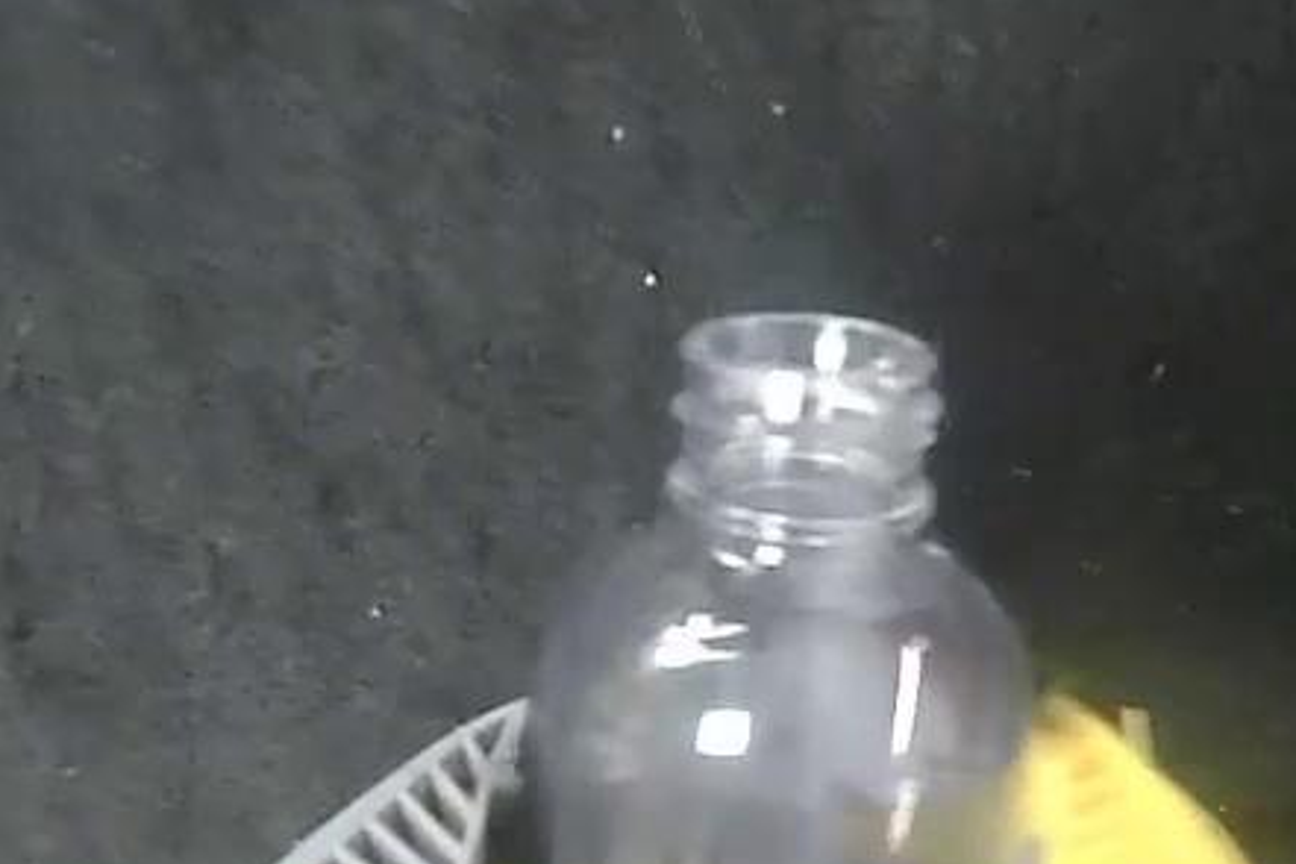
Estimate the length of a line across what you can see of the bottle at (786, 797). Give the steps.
Physical size ~ 3.9 cm
Edges: (542, 797), (1009, 797)
Apparent size = 1009 - 542 = 467 px
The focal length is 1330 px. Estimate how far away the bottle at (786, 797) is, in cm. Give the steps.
Depth = focal length * physical size / apparent size = 1330 * 3.9 / 467 = 11.1 cm
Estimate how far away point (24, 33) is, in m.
0.131
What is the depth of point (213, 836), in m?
0.157
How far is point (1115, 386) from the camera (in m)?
0.132
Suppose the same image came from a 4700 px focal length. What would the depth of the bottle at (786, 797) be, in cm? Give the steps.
Depth = focal length * physical size / apparent size = 4700 * 3.9 / 467 = 39.3 cm
